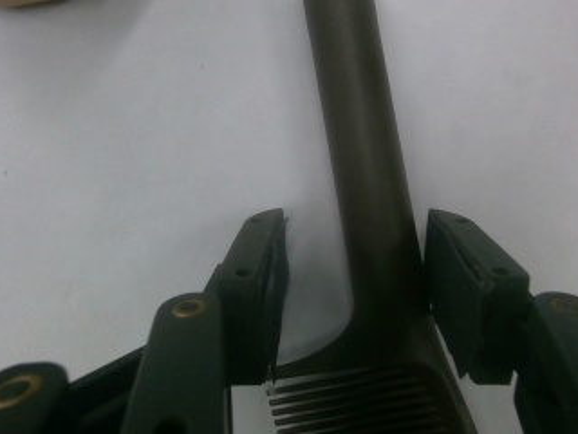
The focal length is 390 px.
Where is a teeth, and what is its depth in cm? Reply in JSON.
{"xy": [362, 402], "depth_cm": 9.6}
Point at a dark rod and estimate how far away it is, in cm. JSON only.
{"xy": [353, 85], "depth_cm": 10.0}
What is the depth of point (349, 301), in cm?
11.0
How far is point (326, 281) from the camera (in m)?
0.111
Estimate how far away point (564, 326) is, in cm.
6.1
